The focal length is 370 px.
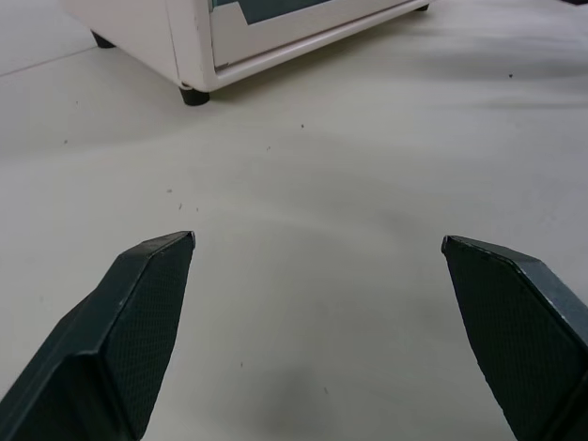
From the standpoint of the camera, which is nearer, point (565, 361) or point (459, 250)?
point (565, 361)

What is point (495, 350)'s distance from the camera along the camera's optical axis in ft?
0.249

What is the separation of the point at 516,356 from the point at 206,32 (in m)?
0.208

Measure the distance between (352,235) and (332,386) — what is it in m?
0.065

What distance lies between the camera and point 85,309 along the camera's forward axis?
63 mm

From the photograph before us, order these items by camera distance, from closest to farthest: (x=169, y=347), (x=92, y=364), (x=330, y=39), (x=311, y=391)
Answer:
(x=92, y=364) → (x=169, y=347) → (x=311, y=391) → (x=330, y=39)

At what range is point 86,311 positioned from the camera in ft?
0.204

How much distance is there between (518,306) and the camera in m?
0.070

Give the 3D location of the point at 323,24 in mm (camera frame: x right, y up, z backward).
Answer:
(22, 143, -269)

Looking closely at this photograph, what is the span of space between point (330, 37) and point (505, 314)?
256 millimetres

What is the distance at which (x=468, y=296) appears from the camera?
8.8 cm

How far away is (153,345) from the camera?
7.1 centimetres

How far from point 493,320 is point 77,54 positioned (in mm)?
361

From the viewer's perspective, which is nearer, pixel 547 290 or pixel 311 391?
pixel 547 290

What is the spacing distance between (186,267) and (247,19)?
184 millimetres

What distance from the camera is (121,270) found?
0.231 ft

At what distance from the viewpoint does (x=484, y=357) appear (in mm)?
80

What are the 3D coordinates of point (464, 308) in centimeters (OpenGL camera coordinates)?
(4.1, -2.1, -8.9)

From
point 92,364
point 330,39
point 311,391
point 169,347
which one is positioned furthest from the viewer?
point 330,39

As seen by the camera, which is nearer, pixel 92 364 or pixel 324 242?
pixel 92 364

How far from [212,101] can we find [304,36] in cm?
8.0

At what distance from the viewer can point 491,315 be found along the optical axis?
77 mm

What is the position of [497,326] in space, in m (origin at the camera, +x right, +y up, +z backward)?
(0.042, -0.022, -0.076)
